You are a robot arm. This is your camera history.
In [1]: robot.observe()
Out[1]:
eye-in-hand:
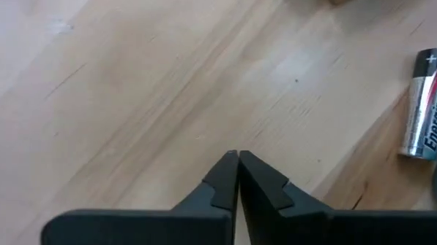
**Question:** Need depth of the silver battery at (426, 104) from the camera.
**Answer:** 4.1 inches

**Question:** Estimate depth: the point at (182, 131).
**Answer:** 4.2 inches

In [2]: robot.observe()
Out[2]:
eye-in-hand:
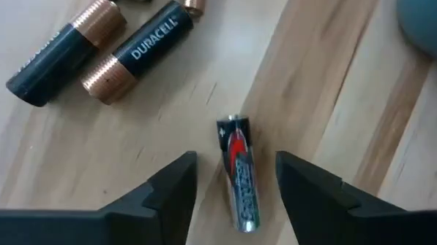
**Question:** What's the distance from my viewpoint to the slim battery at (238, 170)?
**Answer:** 3.4 inches

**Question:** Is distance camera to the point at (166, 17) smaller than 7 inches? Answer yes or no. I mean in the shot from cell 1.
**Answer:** yes

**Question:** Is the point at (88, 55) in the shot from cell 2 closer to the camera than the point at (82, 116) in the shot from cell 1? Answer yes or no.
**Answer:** yes

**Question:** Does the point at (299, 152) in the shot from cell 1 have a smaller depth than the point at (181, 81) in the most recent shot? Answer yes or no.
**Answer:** no

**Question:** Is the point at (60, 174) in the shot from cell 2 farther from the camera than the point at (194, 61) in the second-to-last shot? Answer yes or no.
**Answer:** no

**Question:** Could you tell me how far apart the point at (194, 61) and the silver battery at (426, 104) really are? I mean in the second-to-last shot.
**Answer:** 4.1 inches

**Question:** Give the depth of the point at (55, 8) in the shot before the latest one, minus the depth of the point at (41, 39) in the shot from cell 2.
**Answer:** 0.8 inches

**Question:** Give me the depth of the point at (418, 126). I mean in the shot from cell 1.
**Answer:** 4.1 inches

